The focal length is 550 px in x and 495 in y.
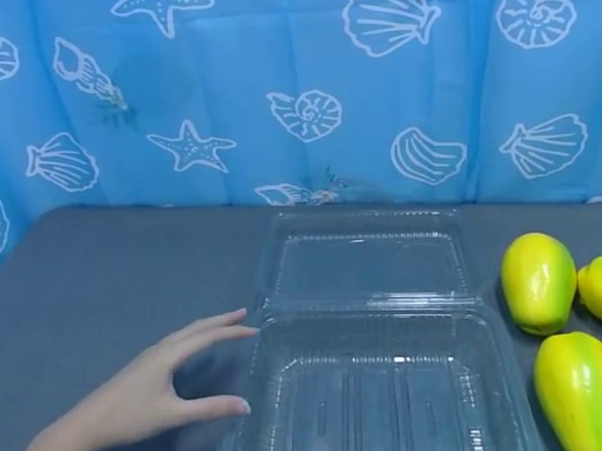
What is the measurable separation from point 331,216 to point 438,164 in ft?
0.49

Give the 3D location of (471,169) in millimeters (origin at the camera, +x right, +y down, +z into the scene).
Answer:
(207, -76, 652)

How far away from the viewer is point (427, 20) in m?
0.53

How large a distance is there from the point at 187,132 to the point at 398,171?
261 mm

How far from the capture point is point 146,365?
0.43 m

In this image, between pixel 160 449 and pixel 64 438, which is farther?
pixel 160 449

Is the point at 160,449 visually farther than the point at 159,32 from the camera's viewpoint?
No

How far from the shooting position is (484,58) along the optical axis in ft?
1.82

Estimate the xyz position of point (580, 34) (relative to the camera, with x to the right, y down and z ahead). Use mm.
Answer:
(278, -210, 508)

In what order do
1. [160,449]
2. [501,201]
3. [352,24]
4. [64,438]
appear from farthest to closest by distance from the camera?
[501,201] → [352,24] → [160,449] → [64,438]

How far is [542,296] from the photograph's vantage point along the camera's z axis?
50.7 centimetres

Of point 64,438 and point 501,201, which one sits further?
point 501,201

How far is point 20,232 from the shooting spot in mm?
747

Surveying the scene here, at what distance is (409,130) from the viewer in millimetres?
624

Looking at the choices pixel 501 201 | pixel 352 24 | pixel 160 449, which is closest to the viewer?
pixel 160 449

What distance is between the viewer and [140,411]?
40.5cm

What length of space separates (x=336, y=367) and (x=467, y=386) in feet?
0.39

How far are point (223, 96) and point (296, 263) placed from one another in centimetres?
22.5

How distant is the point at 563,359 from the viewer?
1.467 ft

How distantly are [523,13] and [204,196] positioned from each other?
1.526 ft

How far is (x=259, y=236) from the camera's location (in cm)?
65.1

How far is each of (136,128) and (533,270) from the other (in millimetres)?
484

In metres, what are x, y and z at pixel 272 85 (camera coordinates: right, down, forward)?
(-0.031, -0.174, 0.600)
